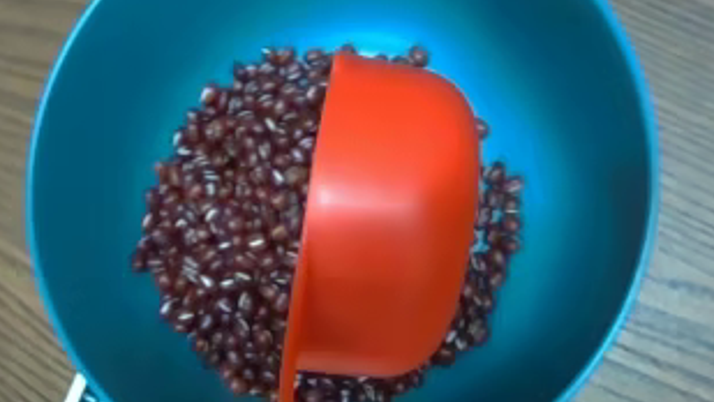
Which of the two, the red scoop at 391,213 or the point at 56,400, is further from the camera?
The point at 56,400

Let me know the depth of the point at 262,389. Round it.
0.24 m

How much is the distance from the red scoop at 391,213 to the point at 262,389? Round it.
0.13 m

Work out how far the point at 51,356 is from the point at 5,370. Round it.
0.02 m

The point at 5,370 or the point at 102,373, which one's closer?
The point at 102,373

